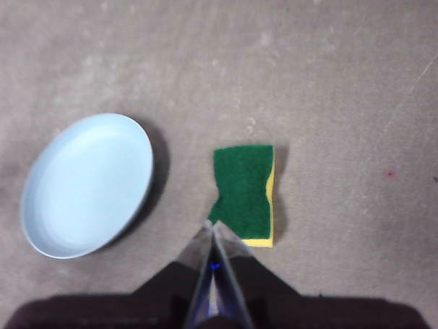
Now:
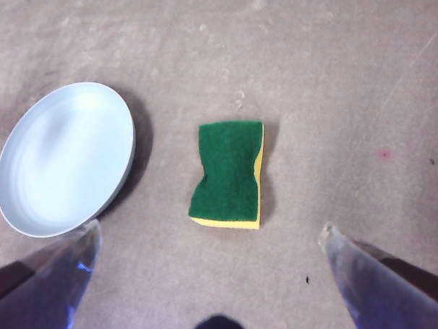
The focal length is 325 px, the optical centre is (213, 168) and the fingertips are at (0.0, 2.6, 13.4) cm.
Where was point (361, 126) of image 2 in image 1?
[366, 147]
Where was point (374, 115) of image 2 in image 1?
[378, 137]
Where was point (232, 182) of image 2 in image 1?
[245, 202]
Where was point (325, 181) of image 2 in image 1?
[335, 200]
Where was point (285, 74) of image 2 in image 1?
[292, 102]
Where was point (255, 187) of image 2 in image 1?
[268, 206]
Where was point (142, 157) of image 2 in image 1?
[160, 182]
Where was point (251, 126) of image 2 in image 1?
[263, 150]
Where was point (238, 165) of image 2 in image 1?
[251, 186]
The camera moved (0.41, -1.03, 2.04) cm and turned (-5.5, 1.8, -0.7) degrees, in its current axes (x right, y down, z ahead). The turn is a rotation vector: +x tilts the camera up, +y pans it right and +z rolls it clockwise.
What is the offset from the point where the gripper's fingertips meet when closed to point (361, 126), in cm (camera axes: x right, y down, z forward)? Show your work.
Match in image 1: (366, 147)
Lens distortion: small
Corrected for the turn = (366, 147) rotated by (5.5, -1.8, 0.7) degrees = (356, 118)
Shift in y = 118 - 126 = -8 px, too small to triangulate
Depth by eye ≈ 31.0 cm
Right of the camera ≈ 13.9 cm
Down from the camera ≈ -4.1 cm
Offset = (right, down, depth) - fingertips = (13.9, -4.1, 31.0) - (0.0, 2.6, 13.4) = (13.9, -6.7, 17.6) cm
Would closing now pinch that exact spot? no
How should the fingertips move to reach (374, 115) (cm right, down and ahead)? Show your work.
Match in image 1: (378, 137)
Lens distortion: small
Corrected for the turn = (378, 137) rotated by (5.5, -1.8, 0.7) degrees = (368, 108)
Shift in y = 108 - 115 = -7 px, too small to triangulate
Depth by eye ≈ 30.9 cm
Right of the camera ≈ 15.1 cm
Down from the camera ≈ -5.1 cm
Offset = (right, down, depth) - fingertips = (15.1, -5.1, 30.9) - (0.0, 2.6, 13.4) = (15.1, -7.7, 17.5) cm
Would closing now pinch that exact spot? no
